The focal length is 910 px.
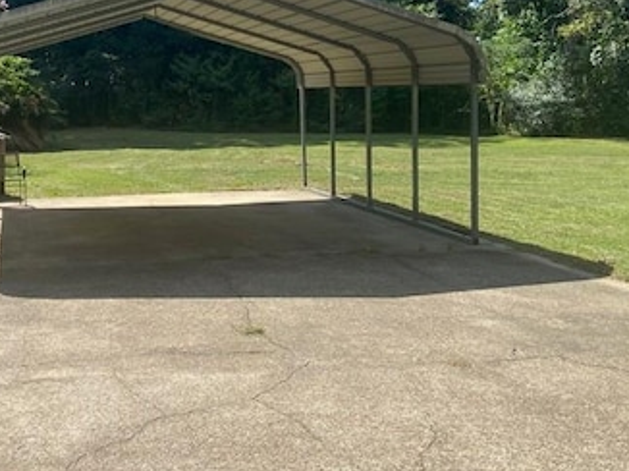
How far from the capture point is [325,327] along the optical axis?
6.16 metres

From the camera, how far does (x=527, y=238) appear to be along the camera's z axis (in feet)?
33.4

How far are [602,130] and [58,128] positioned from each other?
17.7 m

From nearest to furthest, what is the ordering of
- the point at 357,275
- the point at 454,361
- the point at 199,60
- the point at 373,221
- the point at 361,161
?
the point at 454,361 → the point at 357,275 → the point at 373,221 → the point at 361,161 → the point at 199,60

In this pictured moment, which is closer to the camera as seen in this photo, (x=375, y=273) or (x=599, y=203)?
(x=375, y=273)

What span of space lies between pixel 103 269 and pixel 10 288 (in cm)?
102

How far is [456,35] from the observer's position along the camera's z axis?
8.91 meters

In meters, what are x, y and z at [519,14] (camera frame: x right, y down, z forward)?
(7.64, -8.26, 34.07)

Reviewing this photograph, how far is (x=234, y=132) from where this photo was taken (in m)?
31.3

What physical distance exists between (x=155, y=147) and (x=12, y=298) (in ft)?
58.5

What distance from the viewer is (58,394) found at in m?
4.65

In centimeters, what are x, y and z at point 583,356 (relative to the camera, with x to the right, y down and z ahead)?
(157, 69, 559)

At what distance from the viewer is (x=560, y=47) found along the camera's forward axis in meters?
30.8

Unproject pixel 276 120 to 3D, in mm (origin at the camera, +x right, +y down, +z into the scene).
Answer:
(-1371, -4181, 32856)

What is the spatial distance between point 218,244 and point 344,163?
10741 millimetres

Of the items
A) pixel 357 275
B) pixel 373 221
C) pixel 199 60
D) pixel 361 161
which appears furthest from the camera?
pixel 199 60

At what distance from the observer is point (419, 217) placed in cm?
1138

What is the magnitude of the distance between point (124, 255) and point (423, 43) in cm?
395

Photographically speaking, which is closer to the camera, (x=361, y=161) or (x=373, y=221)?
(x=373, y=221)

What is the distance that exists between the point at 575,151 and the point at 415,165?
45.4 ft

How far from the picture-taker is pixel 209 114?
32.5 metres

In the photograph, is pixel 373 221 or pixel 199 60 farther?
pixel 199 60

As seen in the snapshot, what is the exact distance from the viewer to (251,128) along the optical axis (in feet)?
106
